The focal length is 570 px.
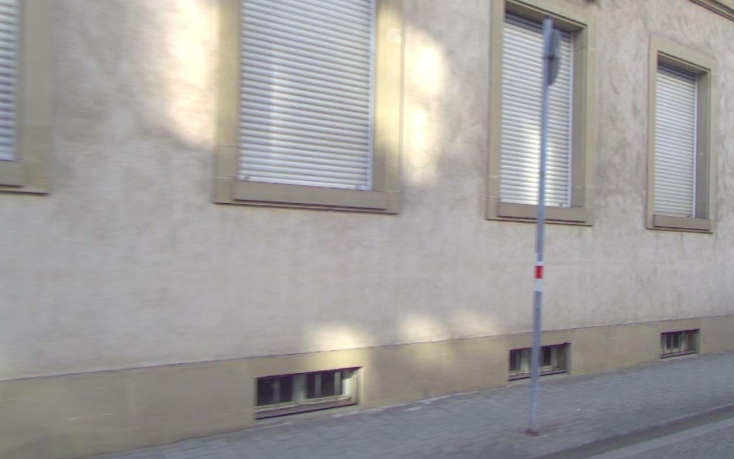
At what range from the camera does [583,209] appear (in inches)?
259

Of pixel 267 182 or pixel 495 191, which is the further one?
pixel 495 191

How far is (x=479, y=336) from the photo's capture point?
5766 millimetres

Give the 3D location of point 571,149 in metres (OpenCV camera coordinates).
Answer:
(2.41, -0.91, 6.72)

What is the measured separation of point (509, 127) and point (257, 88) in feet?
9.50

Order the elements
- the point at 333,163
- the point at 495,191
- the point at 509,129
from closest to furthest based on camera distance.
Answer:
the point at 333,163, the point at 495,191, the point at 509,129

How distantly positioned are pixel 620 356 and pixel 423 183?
3.64m

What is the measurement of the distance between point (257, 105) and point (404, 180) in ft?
4.82

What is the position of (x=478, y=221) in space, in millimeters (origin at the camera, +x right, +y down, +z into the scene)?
(1134, -80, 5783)

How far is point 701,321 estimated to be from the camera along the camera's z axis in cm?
812

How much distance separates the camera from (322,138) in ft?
16.5

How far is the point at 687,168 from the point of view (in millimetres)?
8269

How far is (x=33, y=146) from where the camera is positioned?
3.66 metres

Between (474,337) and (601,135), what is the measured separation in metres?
2.98

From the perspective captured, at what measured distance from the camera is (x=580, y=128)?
262 inches

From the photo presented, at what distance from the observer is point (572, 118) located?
6.71 m

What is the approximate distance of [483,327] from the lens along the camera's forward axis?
5.83 metres

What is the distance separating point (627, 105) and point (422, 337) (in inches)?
162

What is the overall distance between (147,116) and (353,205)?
1.79 metres

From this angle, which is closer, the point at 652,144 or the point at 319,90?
the point at 319,90

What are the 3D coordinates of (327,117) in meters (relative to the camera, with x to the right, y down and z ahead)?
(-0.35, -0.95, 5.04)

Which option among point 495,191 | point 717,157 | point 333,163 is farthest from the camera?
point 717,157

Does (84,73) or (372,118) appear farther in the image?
(372,118)
